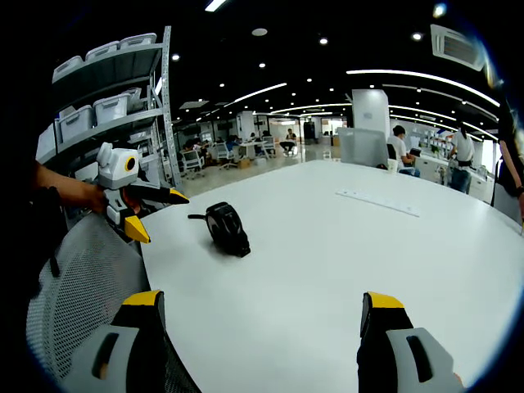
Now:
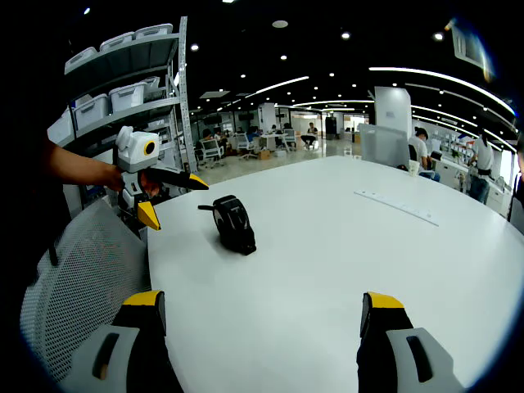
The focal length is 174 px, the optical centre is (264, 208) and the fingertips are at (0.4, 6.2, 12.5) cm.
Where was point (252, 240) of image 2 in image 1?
[246, 243]
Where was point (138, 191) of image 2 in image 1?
[123, 207]
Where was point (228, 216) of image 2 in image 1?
[223, 221]
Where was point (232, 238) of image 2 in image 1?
[228, 242]
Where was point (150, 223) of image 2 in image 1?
[138, 237]
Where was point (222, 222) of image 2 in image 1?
[217, 227]
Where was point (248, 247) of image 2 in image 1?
[243, 249]
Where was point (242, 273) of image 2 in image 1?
[239, 277]
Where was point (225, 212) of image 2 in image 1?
[219, 218]
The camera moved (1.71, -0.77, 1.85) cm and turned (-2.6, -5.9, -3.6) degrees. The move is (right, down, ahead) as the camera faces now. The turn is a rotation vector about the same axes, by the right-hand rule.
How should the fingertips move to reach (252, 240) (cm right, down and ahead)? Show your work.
In image 1: (246, 243)
Lens distortion: small
With the camera's turn undone = (246, 243) rotated by (2.6, 5.9, 3.6) degrees = (262, 234)
Disparity in x = 262 − 252 = 10 px
Pixels from centre = 262 − 264 = -2 px
Depth = (focal length × move right − pixels from centre × move ahead) / disparity = (174 × 1.71 − (-2) × 1.85) / 10 = (297.54 − (-3.7)) / 10 = 301.24 / 10 = 30.1 cm
Right of the camera ≈ -2.2 cm
Down from the camera ≈ 5.8 cm
Offset = (right, down, depth) − fingertips = (-2.2, 5.8, 30.1) − (0.4, 6.2, 12.5) = (-2.6, -0.4, 17.6) cm
Between the fingers? no
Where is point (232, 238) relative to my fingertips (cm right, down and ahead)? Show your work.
In image 1: (228, 242)
Lens distortion: too large to triangulate
Estimated depth ≈ 29.3 cm
Right of the camera ≈ -5.5 cm
Down from the camera ≈ 5.3 cm
Offset = (right, down, depth) − fingertips = (-5.5, 5.3, 29.3) − (0.4, 6.2, 12.5) = (-5.9, -0.9, 16.8) cm
Between the fingers? no
